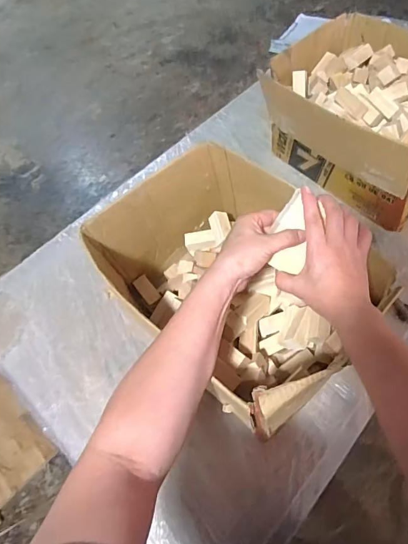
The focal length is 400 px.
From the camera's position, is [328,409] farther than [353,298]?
Yes

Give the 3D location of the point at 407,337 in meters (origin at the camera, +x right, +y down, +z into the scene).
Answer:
(0.351, 0.113, 0.662)

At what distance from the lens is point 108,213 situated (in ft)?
1.978

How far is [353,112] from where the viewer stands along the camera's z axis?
2.169 feet

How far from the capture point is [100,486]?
33.5 cm

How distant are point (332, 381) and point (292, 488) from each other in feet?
0.530

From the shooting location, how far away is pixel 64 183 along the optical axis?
2.187 m

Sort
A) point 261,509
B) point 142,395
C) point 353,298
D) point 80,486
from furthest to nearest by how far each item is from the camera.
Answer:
1. point 261,509
2. point 353,298
3. point 142,395
4. point 80,486

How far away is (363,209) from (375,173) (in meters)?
0.124

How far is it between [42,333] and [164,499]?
0.365 m

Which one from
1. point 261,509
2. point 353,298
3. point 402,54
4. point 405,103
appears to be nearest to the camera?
point 353,298

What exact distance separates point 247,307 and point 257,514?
280 mm

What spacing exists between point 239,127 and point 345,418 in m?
0.715

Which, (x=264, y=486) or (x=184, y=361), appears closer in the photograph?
(x=184, y=361)

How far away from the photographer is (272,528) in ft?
1.839

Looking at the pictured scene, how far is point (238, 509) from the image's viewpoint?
1.875 feet

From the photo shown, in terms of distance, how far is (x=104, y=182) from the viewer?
218.6 centimetres

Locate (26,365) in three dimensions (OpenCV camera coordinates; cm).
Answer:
(-30.5, 16.1, 77.1)

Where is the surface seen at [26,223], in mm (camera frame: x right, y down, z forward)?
(-864, -248, 2135)

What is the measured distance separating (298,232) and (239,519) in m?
0.398

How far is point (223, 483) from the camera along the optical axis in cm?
58.7

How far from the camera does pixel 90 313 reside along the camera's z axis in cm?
77.9

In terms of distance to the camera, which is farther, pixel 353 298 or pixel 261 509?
pixel 261 509
